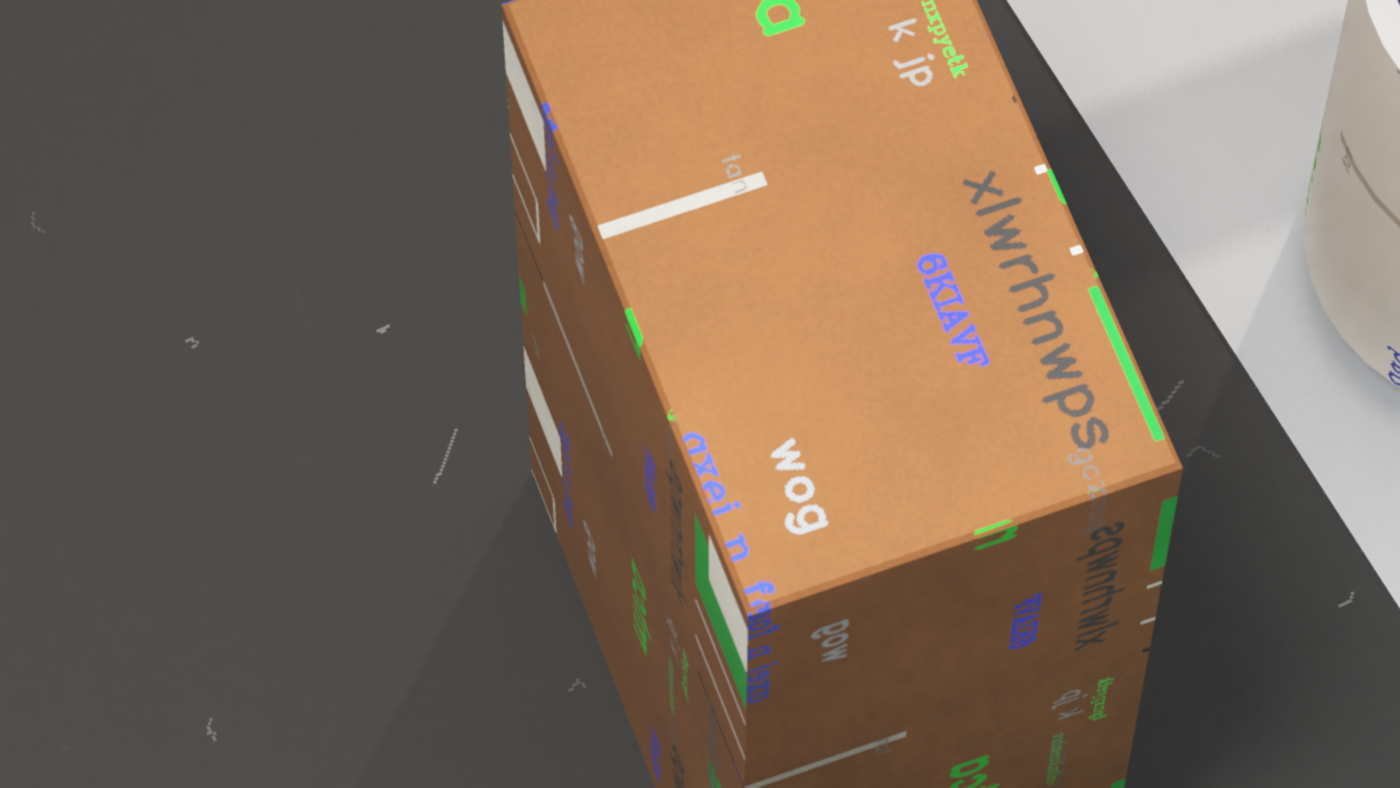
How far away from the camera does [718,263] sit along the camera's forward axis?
0.809 meters

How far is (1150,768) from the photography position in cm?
95.3

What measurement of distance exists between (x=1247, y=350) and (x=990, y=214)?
18.0 cm

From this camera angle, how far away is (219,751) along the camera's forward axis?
0.954m

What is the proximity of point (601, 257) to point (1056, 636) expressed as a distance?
87 millimetres

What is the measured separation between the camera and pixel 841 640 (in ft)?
2.653

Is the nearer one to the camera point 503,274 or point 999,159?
point 999,159

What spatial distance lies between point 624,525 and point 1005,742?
6.6cm

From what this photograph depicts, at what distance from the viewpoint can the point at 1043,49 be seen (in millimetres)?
1007

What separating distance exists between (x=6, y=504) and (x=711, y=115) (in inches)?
7.92

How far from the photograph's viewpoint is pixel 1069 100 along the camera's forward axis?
100.4cm

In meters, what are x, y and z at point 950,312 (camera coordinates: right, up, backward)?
(0.034, 0.011, -0.806)

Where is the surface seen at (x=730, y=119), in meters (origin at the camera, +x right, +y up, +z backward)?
(0.004, 0.038, -0.819)

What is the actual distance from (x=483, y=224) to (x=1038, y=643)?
189mm

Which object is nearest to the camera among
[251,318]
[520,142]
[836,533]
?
[836,533]

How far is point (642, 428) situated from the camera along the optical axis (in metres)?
0.828

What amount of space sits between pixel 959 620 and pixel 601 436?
8.0 centimetres

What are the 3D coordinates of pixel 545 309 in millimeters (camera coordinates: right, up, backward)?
(-23, 13, -889)

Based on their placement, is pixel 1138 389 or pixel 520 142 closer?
pixel 1138 389

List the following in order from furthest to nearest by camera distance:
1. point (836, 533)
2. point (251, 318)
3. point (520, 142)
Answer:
point (251, 318), point (520, 142), point (836, 533)

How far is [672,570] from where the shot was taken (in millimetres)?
846

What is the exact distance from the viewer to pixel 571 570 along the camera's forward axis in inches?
38.01
